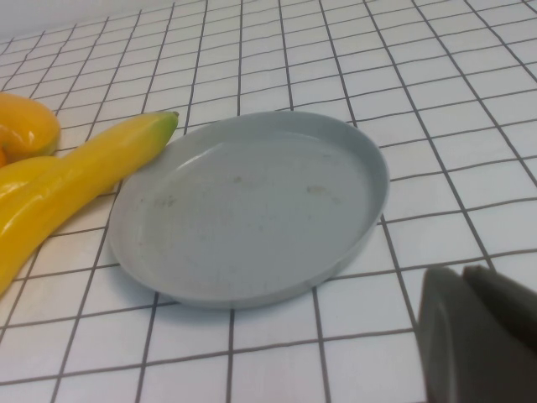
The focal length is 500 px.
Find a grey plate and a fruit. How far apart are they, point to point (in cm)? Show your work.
Grey plate: at (250, 210), depth ≈ 33.9 cm
Fruit: at (129, 144), depth ≈ 36.7 cm
Difference in the image plane ≈ 10.0 cm
Depth difference = 36.7 - 33.9 = 2.8 cm
Distance = sqrt(difference in the image plane^2 + depth difference^2) = sqrt(10.0^2 + 2.8^2) = 10.4 cm
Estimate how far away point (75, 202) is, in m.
0.356
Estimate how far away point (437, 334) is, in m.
0.089
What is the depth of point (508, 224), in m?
0.291
